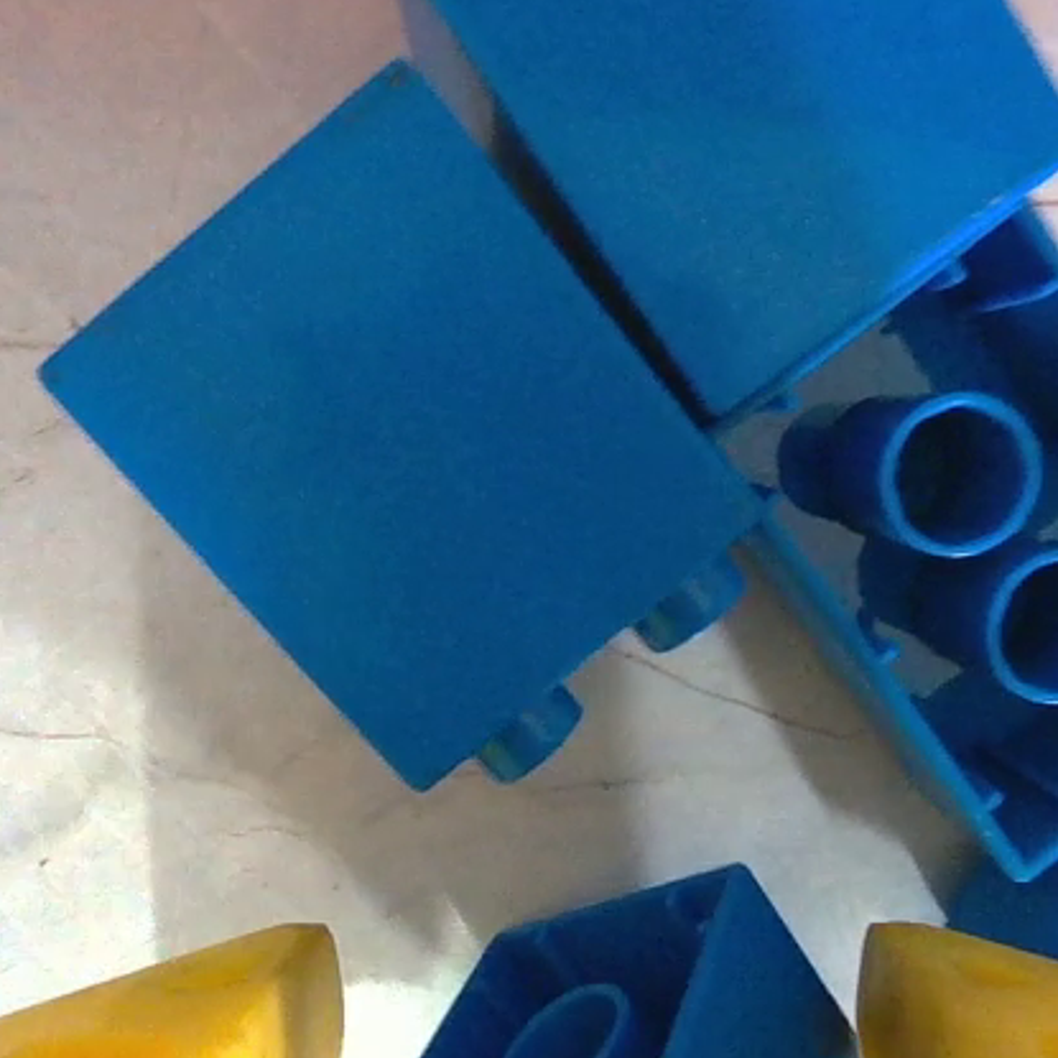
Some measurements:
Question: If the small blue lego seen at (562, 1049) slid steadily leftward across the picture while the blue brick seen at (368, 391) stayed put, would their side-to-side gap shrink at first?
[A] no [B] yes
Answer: B

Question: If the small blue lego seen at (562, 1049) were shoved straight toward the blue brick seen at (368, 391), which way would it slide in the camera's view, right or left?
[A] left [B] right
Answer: A

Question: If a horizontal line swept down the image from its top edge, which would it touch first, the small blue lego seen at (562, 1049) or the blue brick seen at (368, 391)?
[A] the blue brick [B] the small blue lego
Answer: A

